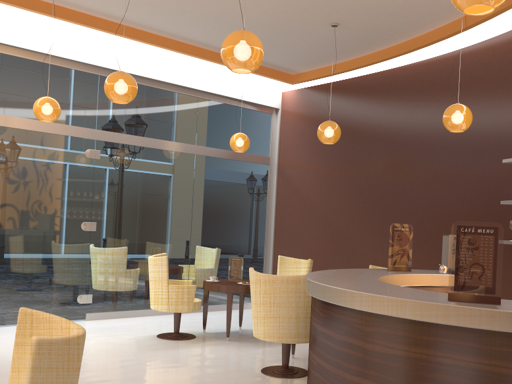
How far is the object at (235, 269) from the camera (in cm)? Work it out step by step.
Edges: (236, 255), (235, 279)
Real size ≈ 31.2 cm
Size in the image = sqrt((236 - 235)^2 + (279 - 255)^2) = 24 px
Focal length ≈ 580 px
Distance = focal length * real size / size in the image = 580 * 31.2 / 24 = 754.0 cm
